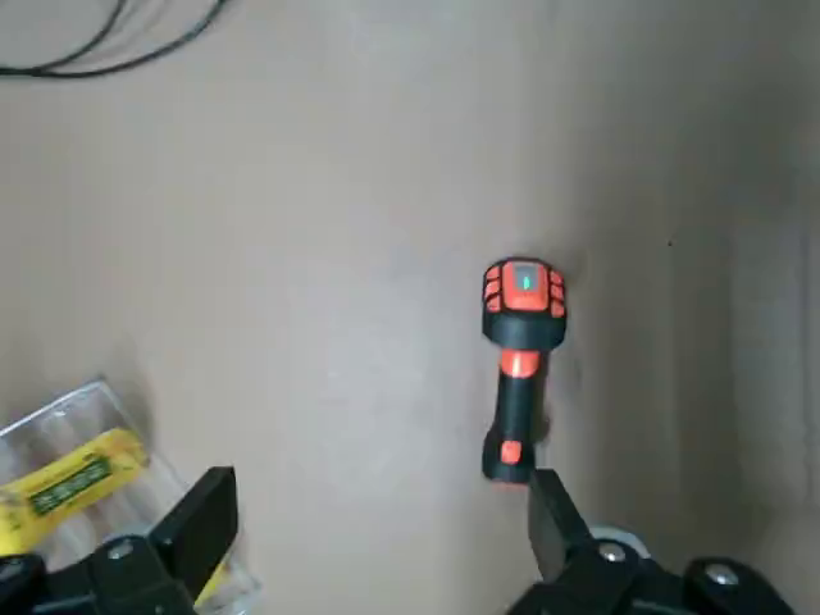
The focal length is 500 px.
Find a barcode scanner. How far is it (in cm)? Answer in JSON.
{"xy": [518, 367], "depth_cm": 41.3}
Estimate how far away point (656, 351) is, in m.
0.47
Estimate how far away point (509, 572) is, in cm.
52.1
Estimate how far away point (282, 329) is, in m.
0.52
